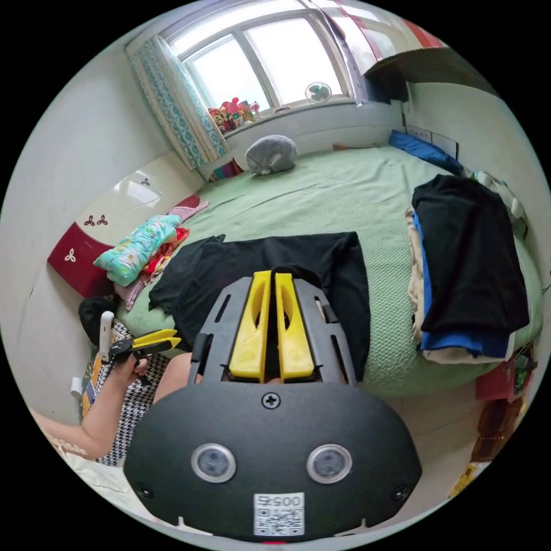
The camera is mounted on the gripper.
How much farther than point (380,324) is point (325,206) from the camera?
=> 273mm
How far does the camera sit from point (170,184)?
=> 1157mm
how far is point (235,217) from point (170,184) in real life
=> 1090mm
